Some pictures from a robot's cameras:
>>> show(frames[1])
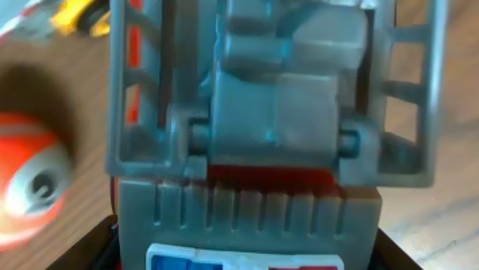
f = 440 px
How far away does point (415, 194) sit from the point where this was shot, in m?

0.209 m

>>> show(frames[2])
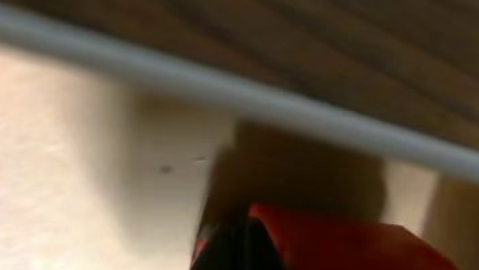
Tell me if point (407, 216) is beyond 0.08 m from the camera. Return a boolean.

true

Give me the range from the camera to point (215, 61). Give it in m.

0.139 m

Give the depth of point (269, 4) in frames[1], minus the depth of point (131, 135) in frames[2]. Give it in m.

-0.072 m

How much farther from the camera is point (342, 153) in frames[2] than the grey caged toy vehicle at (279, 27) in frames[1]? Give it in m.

0.087 m

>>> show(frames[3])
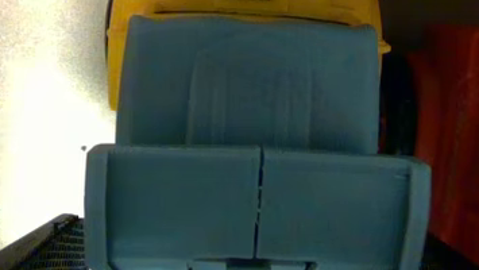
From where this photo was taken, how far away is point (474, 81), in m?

0.086 m

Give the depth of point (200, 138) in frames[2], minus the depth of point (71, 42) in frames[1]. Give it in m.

-0.074 m

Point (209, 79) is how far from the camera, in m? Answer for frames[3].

0.074 m

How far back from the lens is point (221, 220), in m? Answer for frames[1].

0.074 m

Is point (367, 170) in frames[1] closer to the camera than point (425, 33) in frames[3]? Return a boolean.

true

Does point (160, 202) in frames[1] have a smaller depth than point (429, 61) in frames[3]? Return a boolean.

true

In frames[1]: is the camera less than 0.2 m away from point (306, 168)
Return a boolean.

true

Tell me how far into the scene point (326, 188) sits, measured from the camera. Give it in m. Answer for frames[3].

0.071 m

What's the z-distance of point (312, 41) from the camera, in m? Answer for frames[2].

0.146 m

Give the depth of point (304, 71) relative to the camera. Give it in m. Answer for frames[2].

0.147 m

